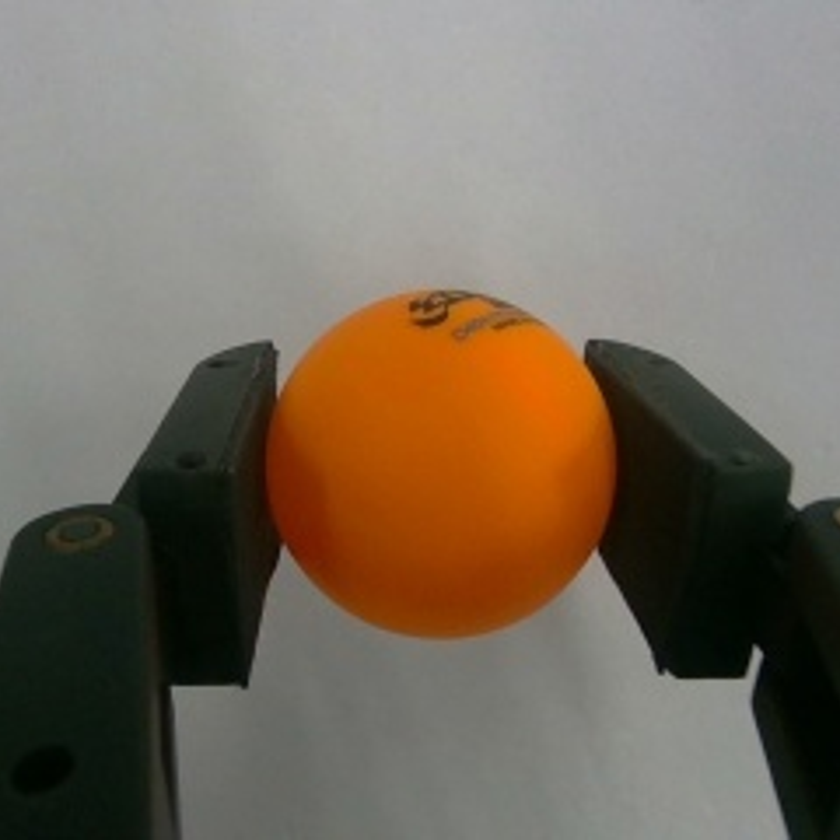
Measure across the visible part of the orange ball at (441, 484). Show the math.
Physical span ≈ 4.2 cm
Edge pixels: (441, 292), (441, 635)
Span in the image = 635 − 292 = 343 px
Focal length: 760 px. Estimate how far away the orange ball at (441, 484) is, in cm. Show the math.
Depth = focal length × physical span ÷ span in the image = 760 × 4.2 ÷ 343 = 9.3 cm
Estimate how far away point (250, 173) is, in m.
0.143
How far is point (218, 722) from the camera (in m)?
0.149
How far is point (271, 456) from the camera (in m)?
0.094
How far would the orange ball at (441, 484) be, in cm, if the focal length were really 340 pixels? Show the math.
Depth = focal length × physical span ÷ span in the image = 340 × 4.2 ÷ 343 = 4.2 cm
